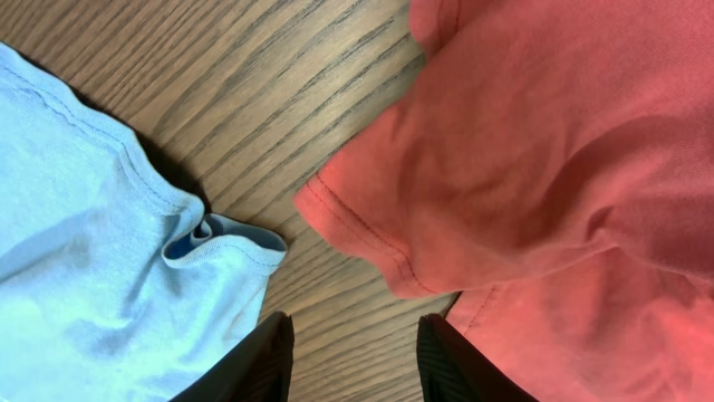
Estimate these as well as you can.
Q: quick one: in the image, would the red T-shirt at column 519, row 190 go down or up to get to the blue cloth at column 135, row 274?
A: Down.
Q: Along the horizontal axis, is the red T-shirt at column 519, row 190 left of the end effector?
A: No.
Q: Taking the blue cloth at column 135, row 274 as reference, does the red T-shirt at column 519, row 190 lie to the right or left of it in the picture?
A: Right.
